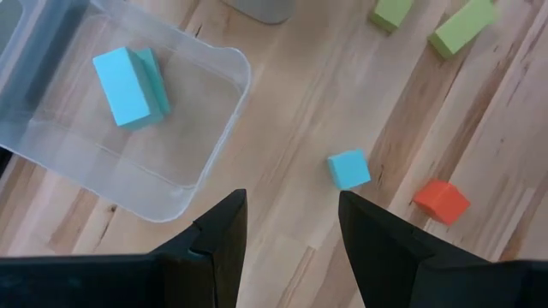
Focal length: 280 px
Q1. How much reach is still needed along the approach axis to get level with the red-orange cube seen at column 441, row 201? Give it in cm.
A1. around 12.9 cm

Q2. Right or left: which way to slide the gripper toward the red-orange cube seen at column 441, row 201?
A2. right

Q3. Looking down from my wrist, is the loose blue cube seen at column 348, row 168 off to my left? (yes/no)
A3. no

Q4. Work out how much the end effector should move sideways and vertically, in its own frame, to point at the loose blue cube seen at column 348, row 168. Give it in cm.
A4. 5.5 cm to the right and 4.0 cm down

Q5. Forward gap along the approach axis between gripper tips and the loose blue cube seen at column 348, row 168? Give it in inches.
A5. around 5.4 in

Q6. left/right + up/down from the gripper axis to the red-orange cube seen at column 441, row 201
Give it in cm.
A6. 14.2 cm to the right and 7.0 cm down

